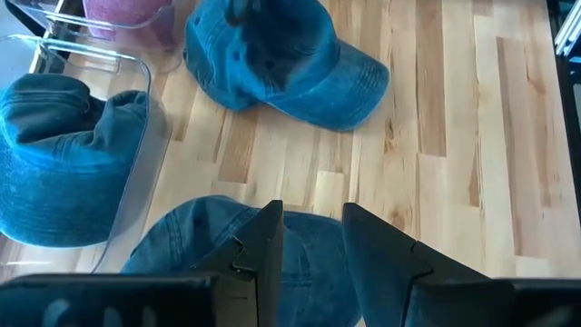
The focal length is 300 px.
Operator: In the gripper's frame, where vertically is the blue hat at (x=269, y=57) compared with the gripper's line of pointing?
A: 5.8 cm down
B: 5.8 cm up
Robot: B
Operator: Give me the depth of the stitched brim at (x=339, y=103).
A: 19.7 cm
B: 38.0 cm
Robot: B
Operator: So is the stitched brim at (x=339, y=103) left of the fingers, or right of them?
A: right
B: left
Robot: A
Operator: Would the gripper have to move left or right to meet the blue hat at (x=269, y=57)?
A: left
B: right
Robot: A
